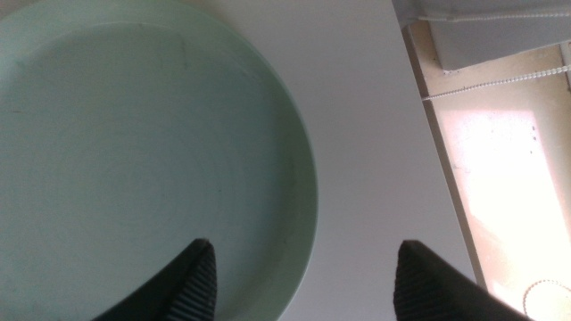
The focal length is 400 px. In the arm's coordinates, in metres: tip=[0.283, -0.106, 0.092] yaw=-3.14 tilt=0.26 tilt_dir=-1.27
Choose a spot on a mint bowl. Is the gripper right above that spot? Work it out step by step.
Mint bowl: pixel (134, 152)
Where the gripper would land: (312, 209)
Error right in the image ≈ -0.087 m
Error up in the image ≈ 0.026 m
Image right, in the arm's axes = (cos(yaw), sin(yaw)) = (cos(-3.14), sin(-3.14)) = (-1.000, -0.002)
Image up, in the arm's axes = (-sin(yaw), cos(yaw)) = (0.002, -1.000)
Move = error right * image right + error up * image up = -0.087 * (-1.000, -0.002) + 0.026 * (0.002, -1.000) = (0.087, -0.026) m
Target = tip + move = (0.283, -0.106) + (0.087, -0.026) = (0.370, -0.132) m
Length of the move = sqrt(0.087^2 + (-0.026)^2) = 0.091 m
Lined up (within 0.02 m)? 0.091 >= 0.02, so no
